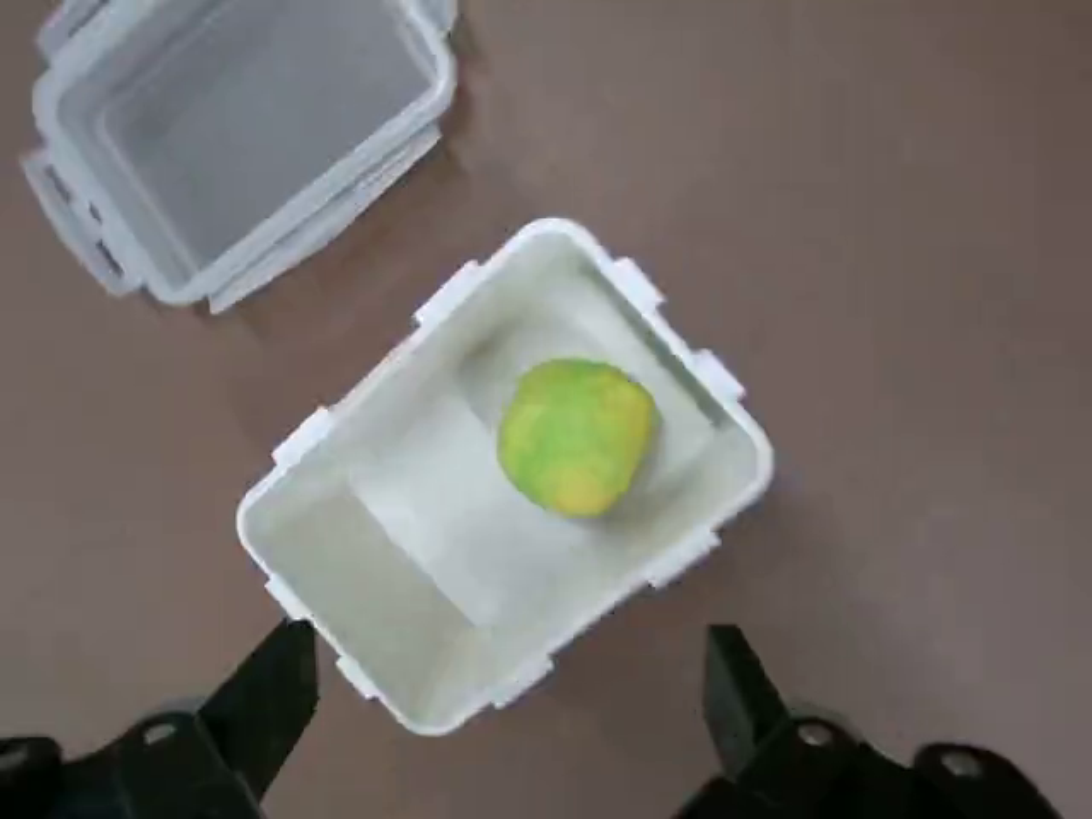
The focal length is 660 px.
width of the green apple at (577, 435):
7.6 cm
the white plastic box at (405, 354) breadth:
15.1 cm
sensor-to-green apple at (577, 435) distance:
33.2 cm
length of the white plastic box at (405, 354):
21.9 cm
